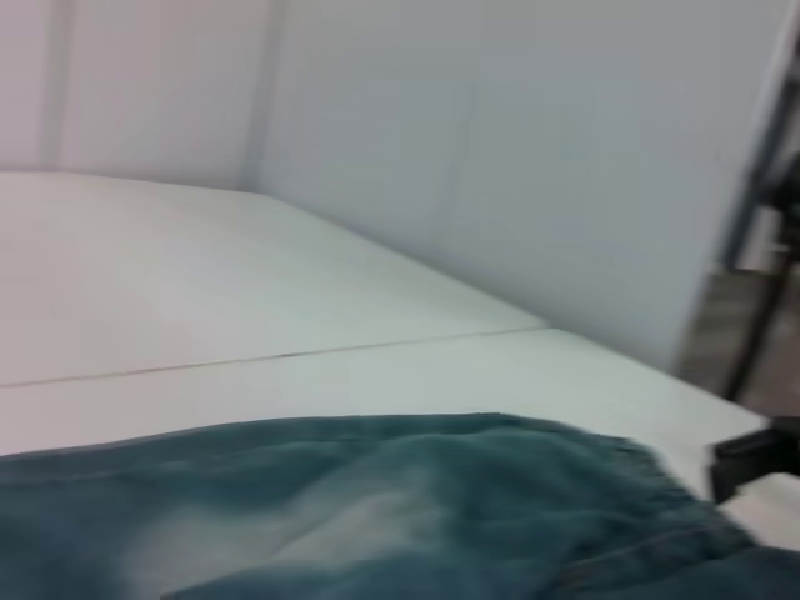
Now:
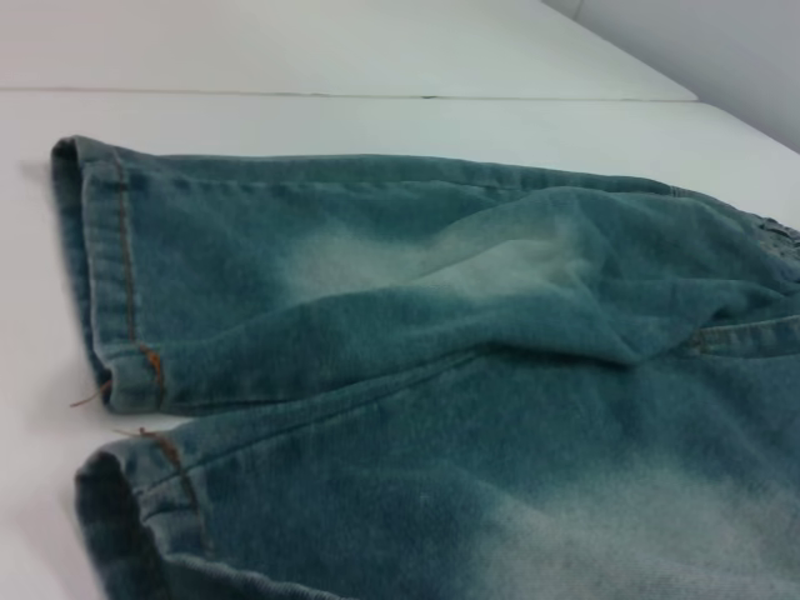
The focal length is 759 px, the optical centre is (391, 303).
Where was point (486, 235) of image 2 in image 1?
[344, 495]
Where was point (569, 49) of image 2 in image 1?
[425, 293]
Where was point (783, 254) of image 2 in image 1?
[634, 473]
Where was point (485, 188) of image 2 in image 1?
[345, 442]
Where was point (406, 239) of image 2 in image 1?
[263, 510]
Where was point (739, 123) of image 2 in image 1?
[586, 344]
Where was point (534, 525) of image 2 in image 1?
out of view
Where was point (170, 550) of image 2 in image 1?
out of view
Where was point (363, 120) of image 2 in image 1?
[222, 387]
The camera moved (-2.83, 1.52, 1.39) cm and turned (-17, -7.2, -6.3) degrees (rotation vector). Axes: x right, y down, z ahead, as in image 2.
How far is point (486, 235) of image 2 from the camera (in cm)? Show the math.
In image 1: (344, 495)
Lens distortion: small
Without the rotation = (344, 495) rotated by (17, 7.2, 6.3) degrees = (432, 265)
Parallax in x = 432 - 486 = -54 px
Pixels from centre = 432 - 391 = 41 px
Depth = (focal length * move right - pixels from centre * move ahead) / parallax = (759 * (-2.83) - 41 * 1.39) / (-54) = (-2147.97 - 56.99) / (-54) = -2204.96 / (-54) = 40.8 cm
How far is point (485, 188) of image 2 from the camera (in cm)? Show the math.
In image 1: (345, 442)
Lens distortion: small
Without the rotation = (345, 442) rotated by (17, 7.2, 6.3) degrees = (439, 214)
Parallax in x = 439 - 485 = -46 px
Pixels from centre = 439 - 391 = 48 px
Depth = (focal length * move right - pixels from centre * move ahead) / parallax = (759 * (-2.83) - 48 * 1.39) / (-46) = (-2147.97 - 66.72) / (-46) = -2214.69 / (-46) = 48.1 cm
